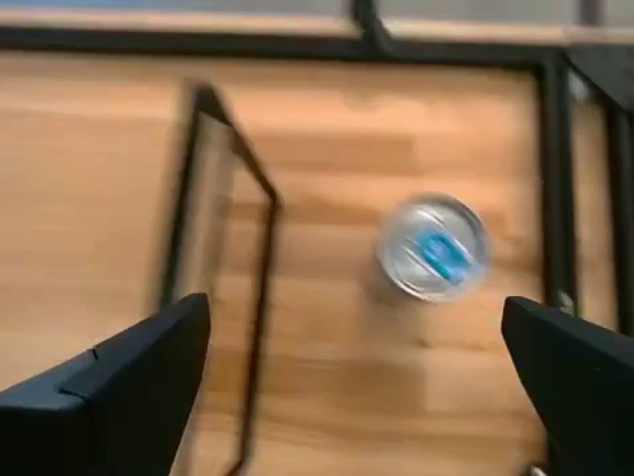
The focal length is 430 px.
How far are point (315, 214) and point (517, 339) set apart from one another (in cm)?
25.4

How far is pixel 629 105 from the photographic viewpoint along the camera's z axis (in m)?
0.315

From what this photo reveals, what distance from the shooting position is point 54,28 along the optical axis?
0.369 m

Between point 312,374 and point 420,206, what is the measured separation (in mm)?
174

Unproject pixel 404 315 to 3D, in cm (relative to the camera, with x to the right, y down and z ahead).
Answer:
(6.7, 5.9, 32.6)

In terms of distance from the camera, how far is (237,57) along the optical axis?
370 millimetres

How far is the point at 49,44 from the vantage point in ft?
1.220

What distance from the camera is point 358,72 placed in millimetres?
366

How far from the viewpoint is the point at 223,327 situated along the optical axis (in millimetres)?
333

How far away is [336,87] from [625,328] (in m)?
0.291

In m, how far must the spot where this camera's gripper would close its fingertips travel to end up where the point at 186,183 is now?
0.092

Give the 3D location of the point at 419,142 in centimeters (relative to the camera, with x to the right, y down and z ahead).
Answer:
(8.5, -7.9, 35.2)

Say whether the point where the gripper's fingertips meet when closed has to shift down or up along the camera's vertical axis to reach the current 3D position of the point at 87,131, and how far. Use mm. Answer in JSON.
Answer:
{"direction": "up", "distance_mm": 69}

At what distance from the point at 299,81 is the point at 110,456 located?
34.6 cm

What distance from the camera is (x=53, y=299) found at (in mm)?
189

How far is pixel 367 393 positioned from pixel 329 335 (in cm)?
5.1

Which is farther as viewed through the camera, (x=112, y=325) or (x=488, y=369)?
(x=488, y=369)

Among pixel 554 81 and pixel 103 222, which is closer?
pixel 103 222

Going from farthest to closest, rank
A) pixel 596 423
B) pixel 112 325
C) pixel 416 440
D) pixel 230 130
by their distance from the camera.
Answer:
pixel 416 440
pixel 230 130
pixel 112 325
pixel 596 423

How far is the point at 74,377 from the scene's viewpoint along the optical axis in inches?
2.55

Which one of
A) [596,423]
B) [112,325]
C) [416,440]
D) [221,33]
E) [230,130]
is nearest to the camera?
[596,423]

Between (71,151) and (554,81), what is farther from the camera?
(554,81)

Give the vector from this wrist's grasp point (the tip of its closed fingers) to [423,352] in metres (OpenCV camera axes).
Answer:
(0.067, 0.067, 0.211)

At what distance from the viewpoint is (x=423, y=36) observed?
353 mm

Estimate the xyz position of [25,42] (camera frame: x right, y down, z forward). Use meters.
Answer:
(-0.252, -0.168, 0.373)

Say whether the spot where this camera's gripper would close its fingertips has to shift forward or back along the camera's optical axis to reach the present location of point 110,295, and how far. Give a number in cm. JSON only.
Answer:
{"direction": "forward", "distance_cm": 7.8}

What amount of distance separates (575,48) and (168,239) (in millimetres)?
339
